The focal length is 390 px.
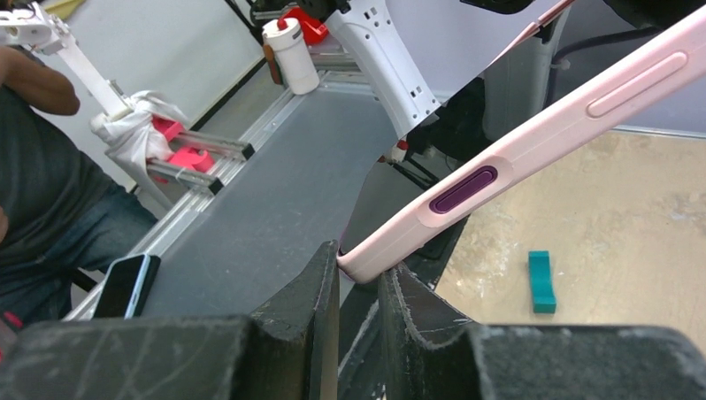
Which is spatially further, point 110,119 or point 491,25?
point 110,119

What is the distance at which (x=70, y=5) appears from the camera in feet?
6.50

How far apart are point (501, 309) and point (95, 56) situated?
2.51 metres

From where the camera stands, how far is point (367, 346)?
0.50m

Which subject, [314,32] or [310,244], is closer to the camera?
[310,244]

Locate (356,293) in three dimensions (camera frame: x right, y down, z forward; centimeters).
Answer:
(0.6, 13.5, 55.4)

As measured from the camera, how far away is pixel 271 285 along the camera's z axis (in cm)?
61.1

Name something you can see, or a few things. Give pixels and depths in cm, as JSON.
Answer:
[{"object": "pink case", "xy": [532, 145], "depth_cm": 9.6}, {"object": "purple side button", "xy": [464, 189], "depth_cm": 10.5}]

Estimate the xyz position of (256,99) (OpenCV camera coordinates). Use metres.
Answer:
(-0.696, -0.722, 2.789)

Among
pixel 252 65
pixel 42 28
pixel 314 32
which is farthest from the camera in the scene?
pixel 252 65

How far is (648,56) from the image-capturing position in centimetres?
8.3

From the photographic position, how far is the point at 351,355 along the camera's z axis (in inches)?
19.50

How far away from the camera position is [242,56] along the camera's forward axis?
2.92 metres

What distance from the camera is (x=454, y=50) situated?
74.0 centimetres

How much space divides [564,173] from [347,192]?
359 mm

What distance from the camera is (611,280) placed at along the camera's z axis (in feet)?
1.50

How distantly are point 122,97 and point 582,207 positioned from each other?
39.39 inches

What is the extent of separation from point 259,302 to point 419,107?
37.5 centimetres
